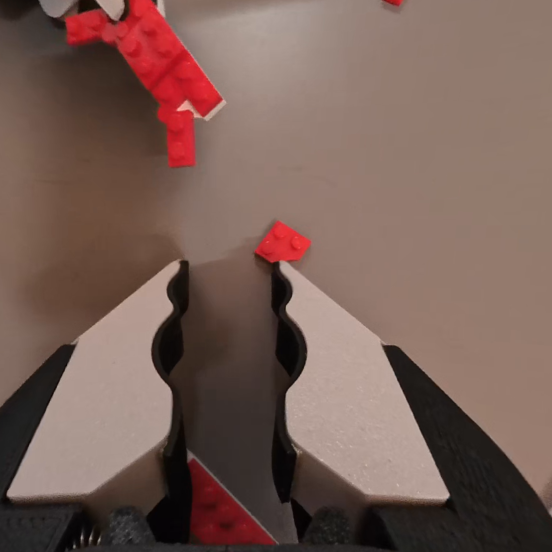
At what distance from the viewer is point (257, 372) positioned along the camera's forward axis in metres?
0.146

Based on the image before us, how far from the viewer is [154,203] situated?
0.164 meters

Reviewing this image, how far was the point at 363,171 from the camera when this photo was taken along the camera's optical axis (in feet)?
0.563

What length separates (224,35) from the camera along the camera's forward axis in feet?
0.618

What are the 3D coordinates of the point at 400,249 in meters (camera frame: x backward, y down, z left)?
(-0.163, -0.010, -0.046)

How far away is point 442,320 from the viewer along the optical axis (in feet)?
0.511

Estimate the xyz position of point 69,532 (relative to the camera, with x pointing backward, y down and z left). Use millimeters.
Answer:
(-53, 38, 31)

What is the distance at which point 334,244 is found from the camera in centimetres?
16.2

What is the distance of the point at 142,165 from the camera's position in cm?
16.8

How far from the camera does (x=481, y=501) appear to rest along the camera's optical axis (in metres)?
0.064

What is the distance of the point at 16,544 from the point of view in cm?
5.1

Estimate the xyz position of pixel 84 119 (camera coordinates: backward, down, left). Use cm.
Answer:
(-17.3, -6.9, 8.6)
